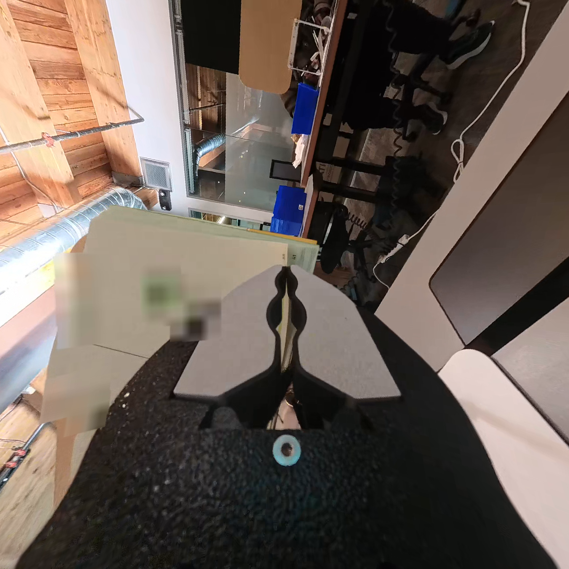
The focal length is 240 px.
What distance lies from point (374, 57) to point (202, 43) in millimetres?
722

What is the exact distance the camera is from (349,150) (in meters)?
3.480

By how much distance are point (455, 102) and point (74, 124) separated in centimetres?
376.0

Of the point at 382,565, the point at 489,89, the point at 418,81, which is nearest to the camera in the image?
the point at 382,565

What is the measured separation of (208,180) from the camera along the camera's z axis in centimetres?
371.6

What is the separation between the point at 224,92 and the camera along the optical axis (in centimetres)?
361.5

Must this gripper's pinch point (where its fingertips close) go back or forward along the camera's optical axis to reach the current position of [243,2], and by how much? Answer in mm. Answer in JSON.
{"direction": "forward", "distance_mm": 775}

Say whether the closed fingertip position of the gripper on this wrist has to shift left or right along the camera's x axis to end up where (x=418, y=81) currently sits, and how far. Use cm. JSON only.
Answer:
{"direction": "right", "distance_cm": 90.1}

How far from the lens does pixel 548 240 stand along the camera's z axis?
17.2 centimetres

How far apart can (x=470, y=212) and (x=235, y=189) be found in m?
3.782

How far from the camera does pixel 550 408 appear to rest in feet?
0.505

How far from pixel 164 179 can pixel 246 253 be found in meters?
4.081

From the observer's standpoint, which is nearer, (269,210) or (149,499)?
(149,499)

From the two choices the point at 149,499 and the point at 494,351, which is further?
the point at 494,351

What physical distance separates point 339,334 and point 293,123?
145.5cm

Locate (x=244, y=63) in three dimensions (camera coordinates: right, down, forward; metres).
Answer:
(-0.173, -0.956, 1.033)

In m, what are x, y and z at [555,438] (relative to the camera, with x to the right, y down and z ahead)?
(0.166, 0.094, 0.146)

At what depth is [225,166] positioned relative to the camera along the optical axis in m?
3.592

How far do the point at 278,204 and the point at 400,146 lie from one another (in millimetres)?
1097

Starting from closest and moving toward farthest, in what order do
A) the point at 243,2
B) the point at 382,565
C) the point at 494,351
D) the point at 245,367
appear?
the point at 382,565
the point at 245,367
the point at 494,351
the point at 243,2

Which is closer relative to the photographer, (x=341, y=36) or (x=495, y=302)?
(x=495, y=302)

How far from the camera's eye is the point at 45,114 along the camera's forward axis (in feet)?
6.762

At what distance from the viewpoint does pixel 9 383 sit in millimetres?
1767

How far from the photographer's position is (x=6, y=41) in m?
1.720

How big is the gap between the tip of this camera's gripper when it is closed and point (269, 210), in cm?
384.6

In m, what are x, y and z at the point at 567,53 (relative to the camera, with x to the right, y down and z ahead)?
(0.216, -0.177, 0.183)

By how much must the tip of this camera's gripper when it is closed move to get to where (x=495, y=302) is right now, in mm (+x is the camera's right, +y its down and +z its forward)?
(180, 24, 61)
